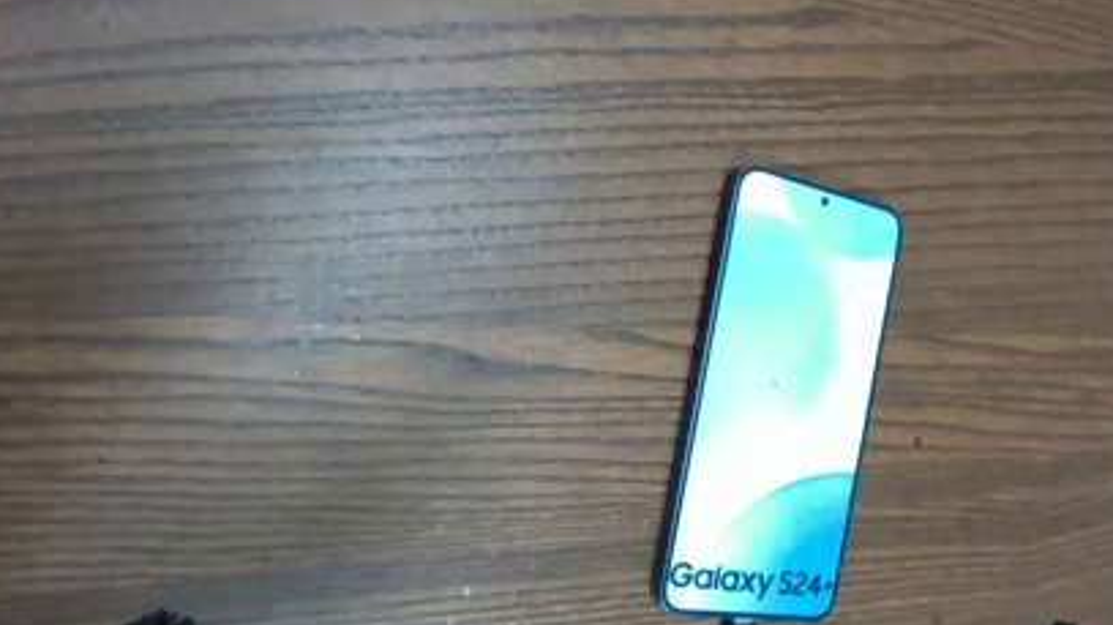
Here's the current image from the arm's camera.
From one end to the other, the phone is roughly 6.1 in.
The camera sees the phone at a depth of 12.5 in.
